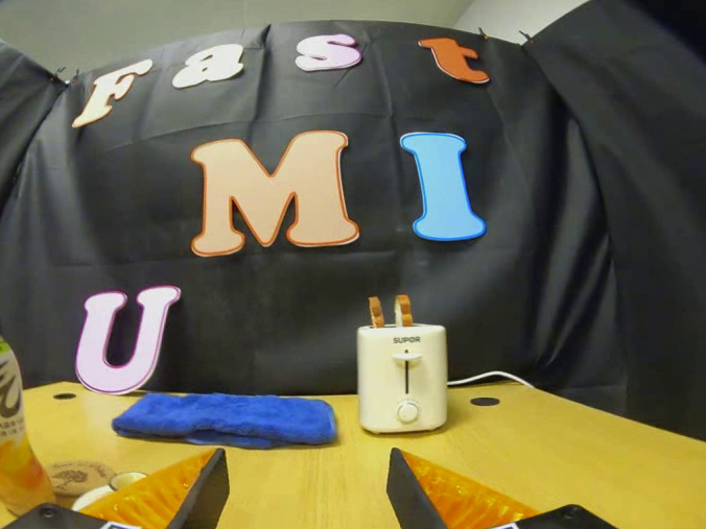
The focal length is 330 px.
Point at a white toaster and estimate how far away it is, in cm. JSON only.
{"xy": [401, 377], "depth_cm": 46.2}
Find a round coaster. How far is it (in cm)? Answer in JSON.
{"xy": [81, 474], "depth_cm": 28.0}
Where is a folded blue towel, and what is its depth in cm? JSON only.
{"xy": [225, 417], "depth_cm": 45.5}
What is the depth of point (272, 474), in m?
0.35
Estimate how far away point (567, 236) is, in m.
0.65
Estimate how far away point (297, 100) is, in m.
0.72
